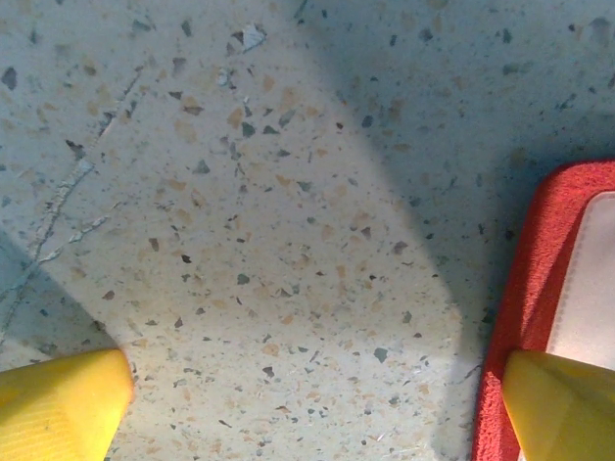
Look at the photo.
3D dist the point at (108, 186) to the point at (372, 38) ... 0.058 m.
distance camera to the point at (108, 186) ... 0.076 m.
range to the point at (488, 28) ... 0.068 m.
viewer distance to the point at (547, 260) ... 0.082 m.
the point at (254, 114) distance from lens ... 0.072 m.
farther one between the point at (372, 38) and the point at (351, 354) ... The point at (351, 354).
